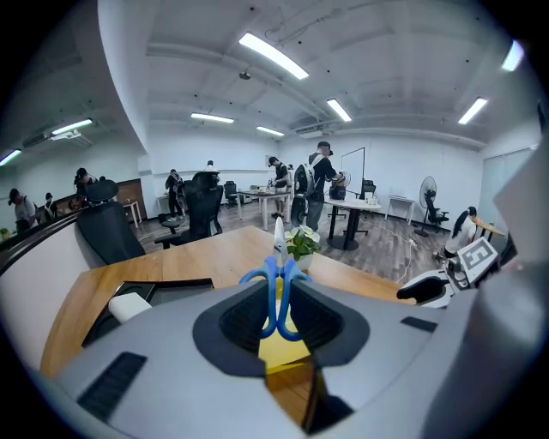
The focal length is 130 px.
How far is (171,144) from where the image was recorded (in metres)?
3.018

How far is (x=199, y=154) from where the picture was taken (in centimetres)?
367.8

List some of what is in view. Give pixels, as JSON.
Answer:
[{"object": "scissors", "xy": [279, 288]}]

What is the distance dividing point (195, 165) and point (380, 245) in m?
5.352

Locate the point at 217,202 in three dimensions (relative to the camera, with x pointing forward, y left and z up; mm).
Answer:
(1305, 630, 170)

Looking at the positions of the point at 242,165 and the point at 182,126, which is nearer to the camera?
the point at 182,126

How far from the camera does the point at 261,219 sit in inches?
133.18

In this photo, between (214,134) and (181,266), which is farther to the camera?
(214,134)

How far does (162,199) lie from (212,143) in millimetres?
2467

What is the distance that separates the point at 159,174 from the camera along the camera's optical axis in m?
3.004

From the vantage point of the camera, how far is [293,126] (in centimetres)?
452.7

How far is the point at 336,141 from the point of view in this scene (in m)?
4.213

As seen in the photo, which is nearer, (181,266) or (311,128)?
(181,266)

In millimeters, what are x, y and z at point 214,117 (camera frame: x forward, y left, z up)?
(2798, 1675, 2747)

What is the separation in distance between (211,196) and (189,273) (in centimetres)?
96.8

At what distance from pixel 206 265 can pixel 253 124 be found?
17.793 ft

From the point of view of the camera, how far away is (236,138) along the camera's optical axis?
4360 millimetres

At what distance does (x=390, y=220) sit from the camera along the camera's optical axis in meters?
3.190
